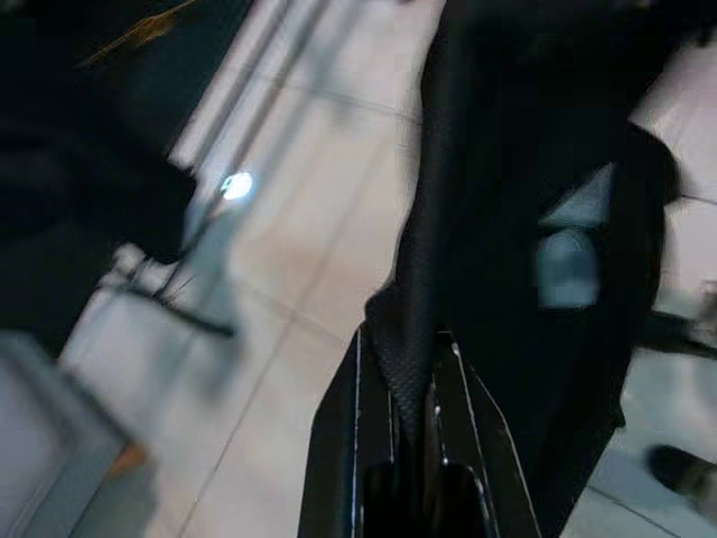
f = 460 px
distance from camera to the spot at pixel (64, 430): 84.8 cm
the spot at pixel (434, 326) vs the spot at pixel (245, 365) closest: The spot at pixel (434, 326)
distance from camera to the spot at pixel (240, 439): 97.5 cm
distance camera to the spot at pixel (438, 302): 8.2 cm
